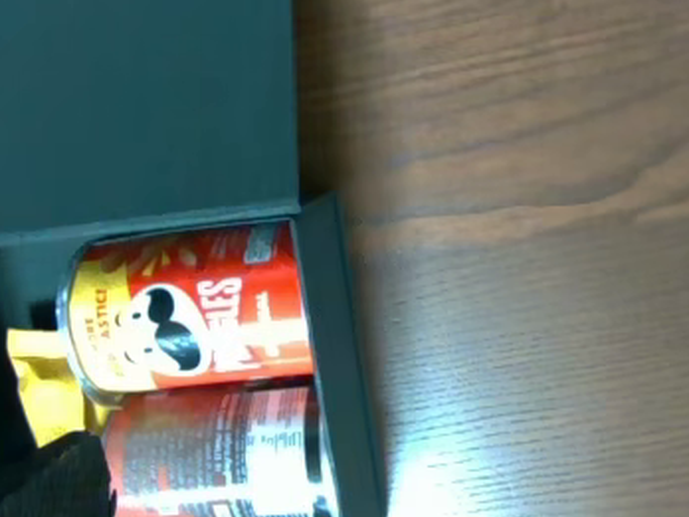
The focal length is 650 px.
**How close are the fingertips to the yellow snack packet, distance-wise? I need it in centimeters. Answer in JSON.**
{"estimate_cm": 26.9}

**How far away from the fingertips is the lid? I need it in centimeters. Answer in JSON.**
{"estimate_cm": 22.6}

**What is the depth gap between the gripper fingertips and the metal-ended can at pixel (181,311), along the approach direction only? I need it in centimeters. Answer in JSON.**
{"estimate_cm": 14.4}

